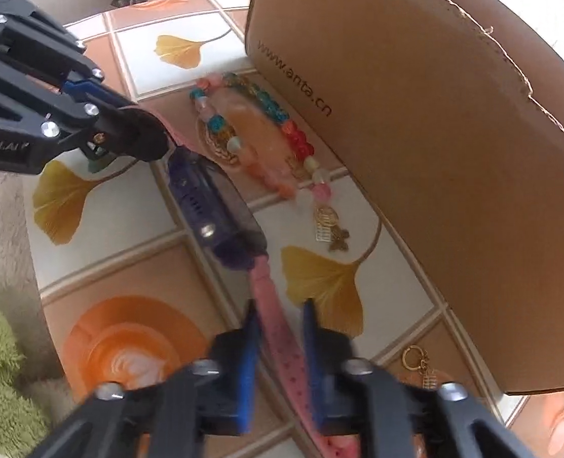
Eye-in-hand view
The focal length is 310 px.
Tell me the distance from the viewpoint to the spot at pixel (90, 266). 0.110 meters
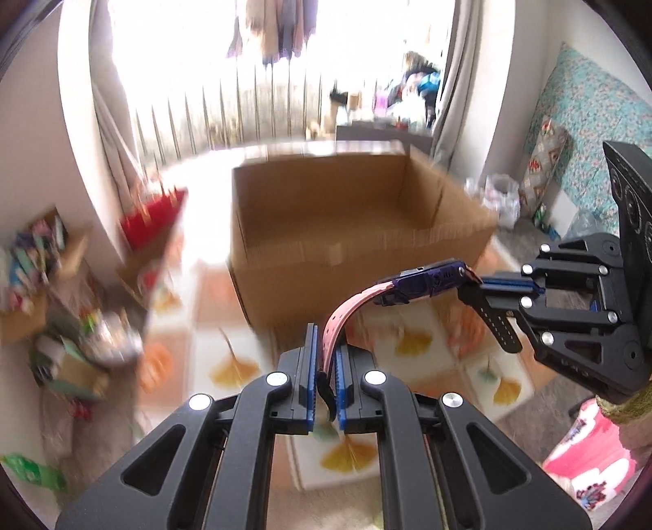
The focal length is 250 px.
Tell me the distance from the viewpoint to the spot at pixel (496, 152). 1.179 meters
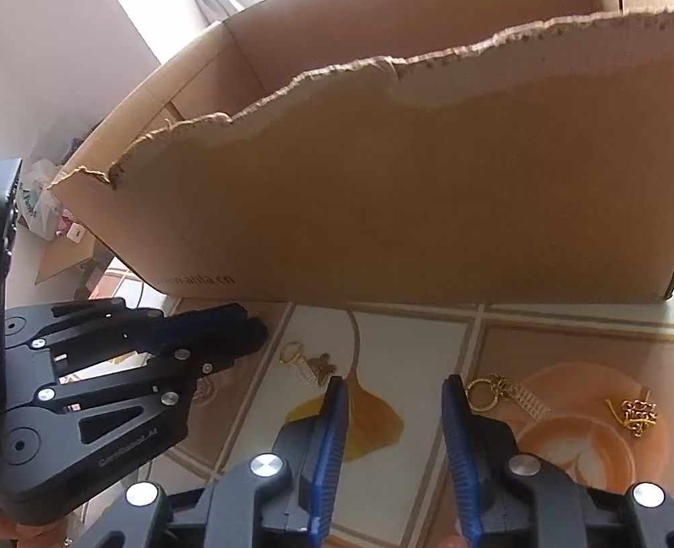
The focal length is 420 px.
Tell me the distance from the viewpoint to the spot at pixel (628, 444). 0.095 meters
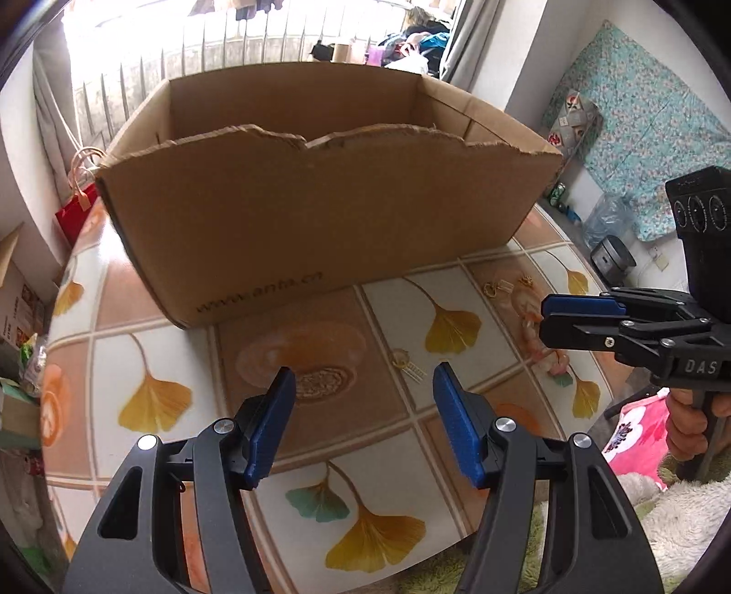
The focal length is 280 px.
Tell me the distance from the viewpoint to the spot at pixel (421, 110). 0.273 meters
